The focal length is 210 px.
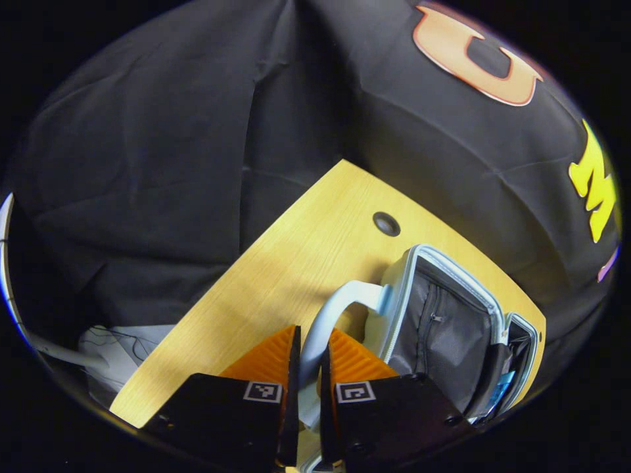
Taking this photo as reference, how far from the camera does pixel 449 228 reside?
0.408 meters

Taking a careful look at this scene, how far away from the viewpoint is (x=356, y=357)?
0.307 feet

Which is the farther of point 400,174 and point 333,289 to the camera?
point 400,174

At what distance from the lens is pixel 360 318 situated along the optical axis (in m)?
0.210

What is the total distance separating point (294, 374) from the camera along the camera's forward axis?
7.9cm

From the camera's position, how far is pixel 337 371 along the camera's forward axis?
0.266 ft

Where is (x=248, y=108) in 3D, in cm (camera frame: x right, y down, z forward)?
(-12.9, -28.5, 31.9)

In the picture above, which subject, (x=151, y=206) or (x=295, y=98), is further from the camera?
(x=151, y=206)

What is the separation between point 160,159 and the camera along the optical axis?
317mm

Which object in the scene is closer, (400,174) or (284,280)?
(284,280)

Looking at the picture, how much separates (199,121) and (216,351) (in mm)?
418

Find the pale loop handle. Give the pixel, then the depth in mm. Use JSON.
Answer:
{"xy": [336, 301], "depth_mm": 137}

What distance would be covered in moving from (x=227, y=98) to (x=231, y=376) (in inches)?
17.41

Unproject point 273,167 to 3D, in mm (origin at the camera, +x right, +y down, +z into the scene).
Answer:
(-102, -189, 473)

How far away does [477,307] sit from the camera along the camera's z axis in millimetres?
212

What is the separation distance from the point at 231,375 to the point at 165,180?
468mm

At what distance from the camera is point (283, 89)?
1.032 ft

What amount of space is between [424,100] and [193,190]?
1.747ft
